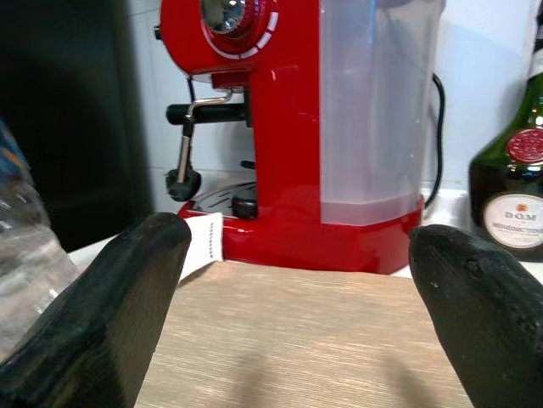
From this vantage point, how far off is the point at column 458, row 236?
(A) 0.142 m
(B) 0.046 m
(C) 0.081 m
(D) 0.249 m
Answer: (C) 0.081 m
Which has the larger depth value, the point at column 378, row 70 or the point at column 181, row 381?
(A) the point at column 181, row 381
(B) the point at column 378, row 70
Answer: (B) the point at column 378, row 70
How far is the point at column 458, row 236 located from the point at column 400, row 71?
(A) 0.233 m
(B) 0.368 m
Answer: (A) 0.233 m
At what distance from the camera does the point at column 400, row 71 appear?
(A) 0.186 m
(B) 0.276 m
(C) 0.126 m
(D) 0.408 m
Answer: (B) 0.276 m
